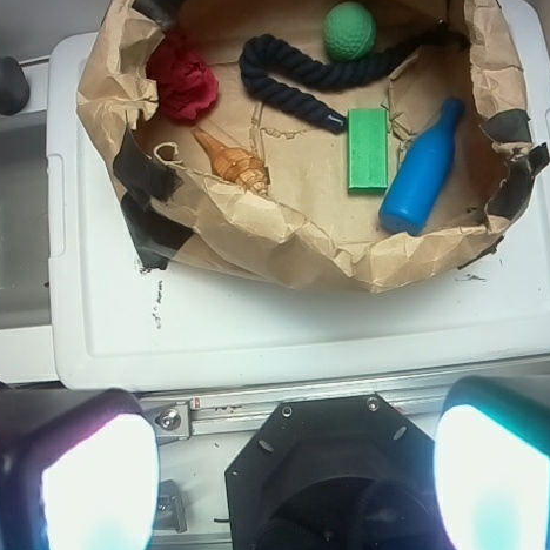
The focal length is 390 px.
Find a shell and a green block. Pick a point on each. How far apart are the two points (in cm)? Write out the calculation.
Shell: pixel (233, 163), depth ≈ 26.6 cm
Green block: pixel (368, 123), depth ≈ 28.4 cm
Gap in the image plane ≈ 10.4 cm
Depth gap = 28.4 − 26.6 = 1.8 cm
Distance = √(gap in the image plane² + depth gap²) = √(10.4² + 1.8²) = 10.6 cm
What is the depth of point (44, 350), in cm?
29.3
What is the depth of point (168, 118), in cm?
30.1
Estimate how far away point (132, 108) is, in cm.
18.2
